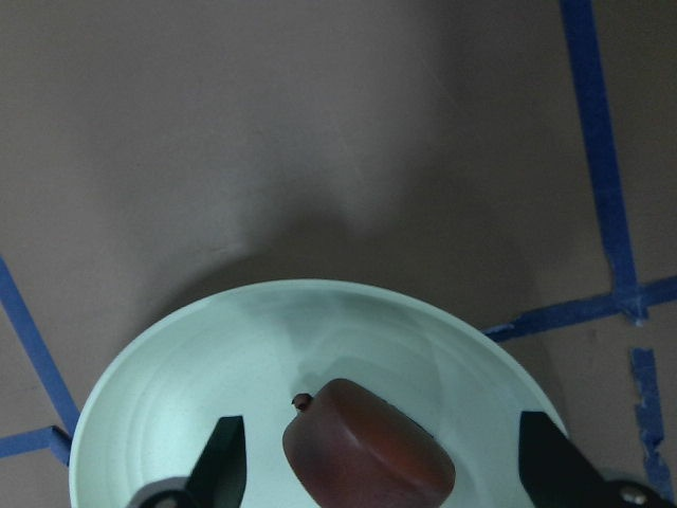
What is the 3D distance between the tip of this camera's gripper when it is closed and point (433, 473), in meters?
0.030

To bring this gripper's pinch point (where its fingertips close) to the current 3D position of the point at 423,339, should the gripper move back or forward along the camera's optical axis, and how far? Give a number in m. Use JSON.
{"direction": "forward", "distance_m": 0.027}

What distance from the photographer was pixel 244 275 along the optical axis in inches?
7.69

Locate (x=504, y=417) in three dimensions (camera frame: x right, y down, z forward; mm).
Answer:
(63, 62, 189)

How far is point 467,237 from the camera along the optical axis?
0.185m

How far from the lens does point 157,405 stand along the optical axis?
20.3cm

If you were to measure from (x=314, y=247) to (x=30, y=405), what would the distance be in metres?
0.150

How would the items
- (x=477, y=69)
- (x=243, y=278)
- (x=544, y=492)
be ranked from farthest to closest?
(x=243, y=278)
(x=477, y=69)
(x=544, y=492)

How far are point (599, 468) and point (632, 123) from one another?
0.142 meters

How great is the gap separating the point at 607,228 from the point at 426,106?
3.18 inches

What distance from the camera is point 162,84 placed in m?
0.178

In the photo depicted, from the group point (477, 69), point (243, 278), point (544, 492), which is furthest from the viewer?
point (243, 278)

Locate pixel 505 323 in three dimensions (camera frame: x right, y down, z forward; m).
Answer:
(0.064, 0.027, 0.193)

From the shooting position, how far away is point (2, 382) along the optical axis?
0.216 metres

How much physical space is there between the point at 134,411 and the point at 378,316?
10.7 cm

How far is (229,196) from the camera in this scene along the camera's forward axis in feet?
0.613

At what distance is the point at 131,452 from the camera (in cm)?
20.9

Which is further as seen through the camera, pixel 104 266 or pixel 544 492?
pixel 104 266

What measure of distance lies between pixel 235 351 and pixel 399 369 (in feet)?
0.217

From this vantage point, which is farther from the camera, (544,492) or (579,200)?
(579,200)

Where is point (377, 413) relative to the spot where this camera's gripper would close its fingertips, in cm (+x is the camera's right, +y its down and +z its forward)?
(0.1, 0.0, 2.0)

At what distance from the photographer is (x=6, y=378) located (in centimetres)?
21.5

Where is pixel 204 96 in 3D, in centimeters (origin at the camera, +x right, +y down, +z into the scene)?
(-5.0, -5.8, 17.8)

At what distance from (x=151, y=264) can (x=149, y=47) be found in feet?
0.266

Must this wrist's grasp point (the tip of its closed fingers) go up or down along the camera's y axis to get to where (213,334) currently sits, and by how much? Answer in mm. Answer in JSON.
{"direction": "up", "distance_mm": 27}

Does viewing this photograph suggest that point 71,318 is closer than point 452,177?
No

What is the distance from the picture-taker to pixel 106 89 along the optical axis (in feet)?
0.588
